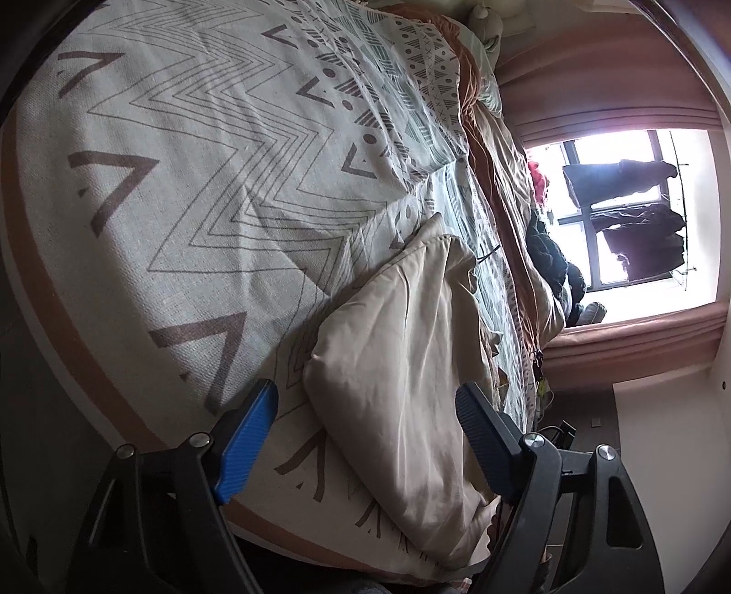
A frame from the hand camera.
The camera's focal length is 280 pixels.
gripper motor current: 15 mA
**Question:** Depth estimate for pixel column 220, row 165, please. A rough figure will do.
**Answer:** 108 mm

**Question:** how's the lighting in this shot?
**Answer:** dim indoors, overexposed window

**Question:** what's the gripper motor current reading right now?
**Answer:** the gripper motor current is 15 mA.

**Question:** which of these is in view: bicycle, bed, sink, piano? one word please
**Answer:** bed

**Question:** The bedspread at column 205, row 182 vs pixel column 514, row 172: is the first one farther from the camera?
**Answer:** No

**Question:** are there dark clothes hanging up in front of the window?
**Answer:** yes, some dark clothes are hanging there.

